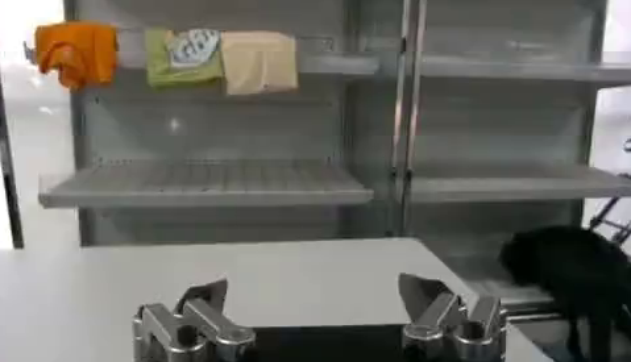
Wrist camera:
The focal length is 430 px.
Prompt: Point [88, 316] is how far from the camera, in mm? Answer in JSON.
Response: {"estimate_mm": 434}

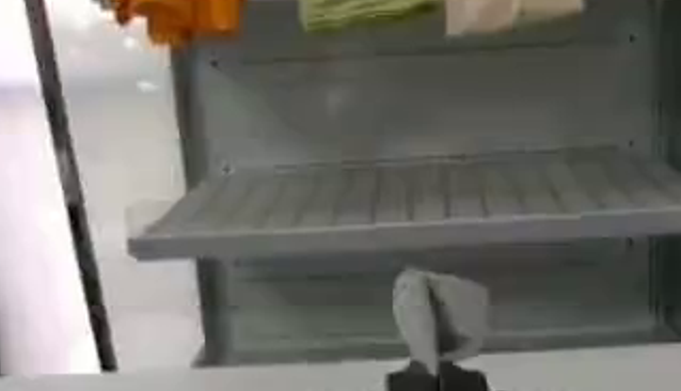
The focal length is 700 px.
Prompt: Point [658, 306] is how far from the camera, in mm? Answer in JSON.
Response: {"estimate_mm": 1333}

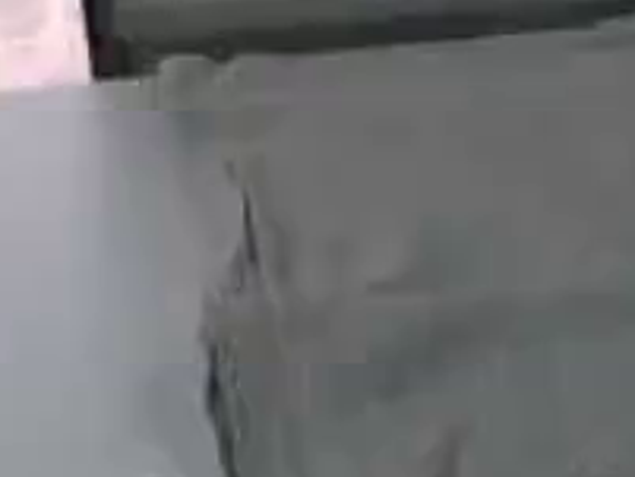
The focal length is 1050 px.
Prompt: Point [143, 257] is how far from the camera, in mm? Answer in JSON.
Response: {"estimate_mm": 387}

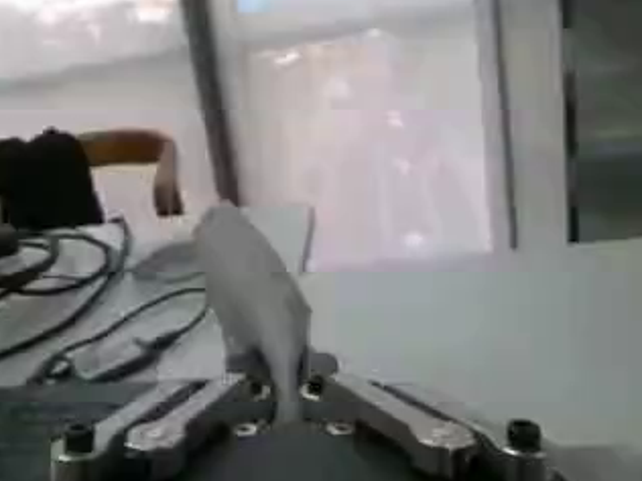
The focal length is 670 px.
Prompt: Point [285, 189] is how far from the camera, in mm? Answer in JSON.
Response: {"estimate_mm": 1823}

